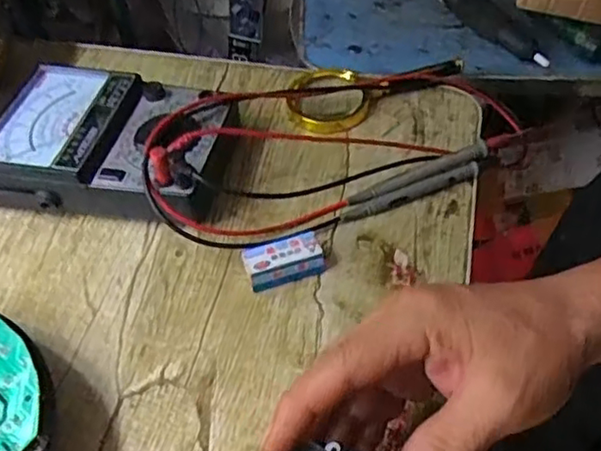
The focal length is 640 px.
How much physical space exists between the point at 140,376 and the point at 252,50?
0.641 m

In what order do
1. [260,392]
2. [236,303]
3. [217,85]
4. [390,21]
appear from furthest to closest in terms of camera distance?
1. [390,21]
2. [217,85]
3. [236,303]
4. [260,392]

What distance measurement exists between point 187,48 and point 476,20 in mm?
485

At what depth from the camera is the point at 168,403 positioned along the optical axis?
0.374 metres

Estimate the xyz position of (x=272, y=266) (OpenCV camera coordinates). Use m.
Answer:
(-0.018, 0.026, 0.404)

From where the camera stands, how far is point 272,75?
563 millimetres

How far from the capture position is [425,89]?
21.03 inches

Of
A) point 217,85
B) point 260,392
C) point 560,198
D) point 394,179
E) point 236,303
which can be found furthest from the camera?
point 560,198

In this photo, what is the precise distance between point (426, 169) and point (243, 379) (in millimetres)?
199

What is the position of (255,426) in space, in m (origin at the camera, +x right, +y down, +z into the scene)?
(-0.025, 0.112, 0.359)

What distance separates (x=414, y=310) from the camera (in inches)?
10.85

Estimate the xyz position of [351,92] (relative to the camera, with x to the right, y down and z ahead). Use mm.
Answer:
(41, -108, 515)

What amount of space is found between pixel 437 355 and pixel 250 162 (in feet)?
0.839

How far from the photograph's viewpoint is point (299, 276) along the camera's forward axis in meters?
0.415

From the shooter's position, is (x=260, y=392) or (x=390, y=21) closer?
(x=260, y=392)

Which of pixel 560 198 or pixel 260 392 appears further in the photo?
pixel 560 198

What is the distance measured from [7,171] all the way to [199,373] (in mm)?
196

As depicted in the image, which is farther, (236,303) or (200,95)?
(200,95)

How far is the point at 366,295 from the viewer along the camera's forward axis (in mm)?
411

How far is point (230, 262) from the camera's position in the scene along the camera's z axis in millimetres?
433

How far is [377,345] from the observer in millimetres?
270

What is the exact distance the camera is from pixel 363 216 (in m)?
0.449

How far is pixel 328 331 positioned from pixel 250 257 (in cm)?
6.8
